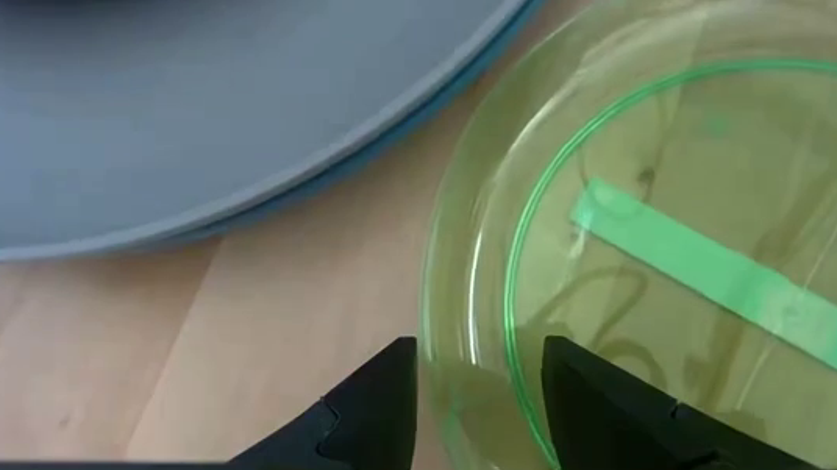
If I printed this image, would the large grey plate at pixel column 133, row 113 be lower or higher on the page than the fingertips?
higher

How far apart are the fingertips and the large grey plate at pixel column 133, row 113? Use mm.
105

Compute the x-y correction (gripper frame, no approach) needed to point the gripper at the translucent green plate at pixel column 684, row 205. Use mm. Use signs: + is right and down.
(47, -32)

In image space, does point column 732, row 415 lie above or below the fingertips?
below

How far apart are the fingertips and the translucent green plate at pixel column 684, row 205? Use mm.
59

